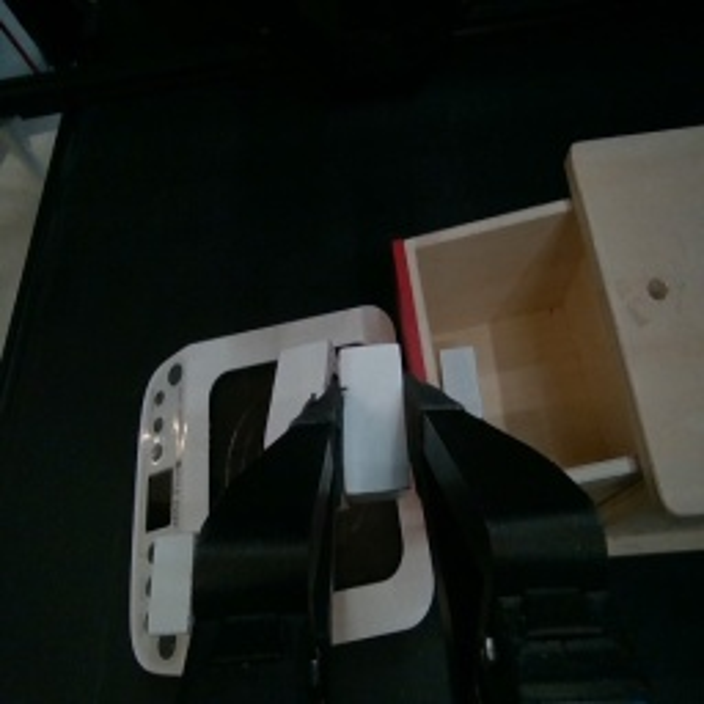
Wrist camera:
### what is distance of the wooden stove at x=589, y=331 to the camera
26 cm

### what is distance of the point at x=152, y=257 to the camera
36 cm

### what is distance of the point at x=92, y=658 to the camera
26 cm

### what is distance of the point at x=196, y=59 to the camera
43 cm

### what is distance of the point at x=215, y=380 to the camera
30 cm

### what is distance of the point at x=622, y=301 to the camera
19 cm

